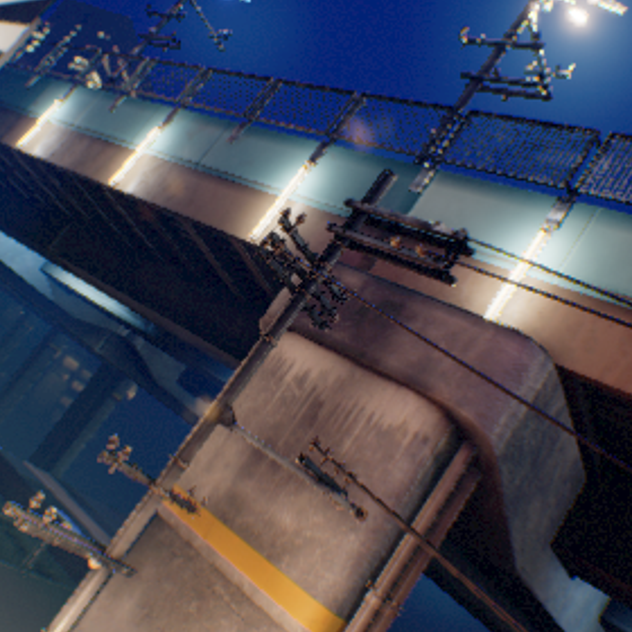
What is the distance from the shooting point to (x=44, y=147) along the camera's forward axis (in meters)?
19.3

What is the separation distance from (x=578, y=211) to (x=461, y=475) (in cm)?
427

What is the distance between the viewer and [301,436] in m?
10.00

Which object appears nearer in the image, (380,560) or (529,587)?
(380,560)

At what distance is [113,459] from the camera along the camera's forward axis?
311 inches

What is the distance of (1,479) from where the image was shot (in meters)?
25.6

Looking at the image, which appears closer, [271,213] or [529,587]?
[529,587]

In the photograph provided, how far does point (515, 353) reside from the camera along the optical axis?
935 centimetres

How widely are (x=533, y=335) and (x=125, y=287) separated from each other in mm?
13097

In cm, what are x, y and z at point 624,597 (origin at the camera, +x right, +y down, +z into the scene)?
(503, 461, 1243)

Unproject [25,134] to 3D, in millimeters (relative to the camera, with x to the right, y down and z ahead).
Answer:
(-8453, -5287, 20273)

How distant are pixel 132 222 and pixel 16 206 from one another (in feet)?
30.1

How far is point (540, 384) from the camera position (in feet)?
31.5

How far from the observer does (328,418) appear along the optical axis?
9975mm

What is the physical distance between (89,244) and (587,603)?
1641 cm

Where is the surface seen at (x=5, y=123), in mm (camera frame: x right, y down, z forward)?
(-9512, -5906, 21281)

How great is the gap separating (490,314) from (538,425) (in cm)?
166

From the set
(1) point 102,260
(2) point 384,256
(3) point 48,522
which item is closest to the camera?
(3) point 48,522

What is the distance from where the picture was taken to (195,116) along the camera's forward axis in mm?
16817

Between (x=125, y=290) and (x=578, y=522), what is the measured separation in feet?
43.3

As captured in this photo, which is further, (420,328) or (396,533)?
(420,328)

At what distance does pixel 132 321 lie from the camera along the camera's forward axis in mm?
27659

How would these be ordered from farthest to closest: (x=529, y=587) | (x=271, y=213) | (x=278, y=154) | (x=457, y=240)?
(x=278, y=154), (x=271, y=213), (x=529, y=587), (x=457, y=240)
